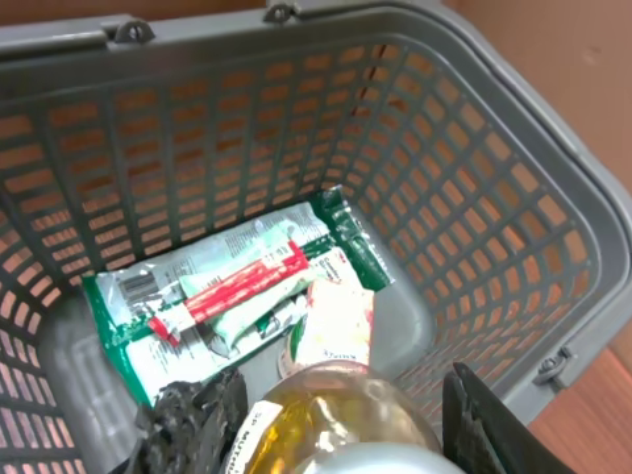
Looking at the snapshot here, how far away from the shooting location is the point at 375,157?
46.9 centimetres

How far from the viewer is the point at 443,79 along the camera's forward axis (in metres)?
0.367

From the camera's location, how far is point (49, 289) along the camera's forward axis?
371 mm

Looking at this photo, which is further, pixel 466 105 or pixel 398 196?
pixel 398 196

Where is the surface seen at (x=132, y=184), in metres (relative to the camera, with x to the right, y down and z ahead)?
(-0.140, -0.040, 0.339)

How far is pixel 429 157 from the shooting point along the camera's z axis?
16.30 inches

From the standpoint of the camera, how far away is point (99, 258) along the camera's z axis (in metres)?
0.386

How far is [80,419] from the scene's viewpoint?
1.166 feet

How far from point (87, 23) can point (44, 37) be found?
0.024m

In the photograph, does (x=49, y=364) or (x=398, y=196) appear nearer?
(x=49, y=364)

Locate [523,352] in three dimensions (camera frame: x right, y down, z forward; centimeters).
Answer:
(12.5, 6.9, 24.7)

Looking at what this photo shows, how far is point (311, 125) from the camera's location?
1.337 ft

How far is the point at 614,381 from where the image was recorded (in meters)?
0.551

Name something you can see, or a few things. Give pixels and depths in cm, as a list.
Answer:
- grey basket (611, 225): 29.4 cm

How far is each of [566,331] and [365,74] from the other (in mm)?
271

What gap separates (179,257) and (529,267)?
32.8cm

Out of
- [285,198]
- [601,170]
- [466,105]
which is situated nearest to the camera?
[601,170]

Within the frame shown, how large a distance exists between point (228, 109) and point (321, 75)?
0.281 ft
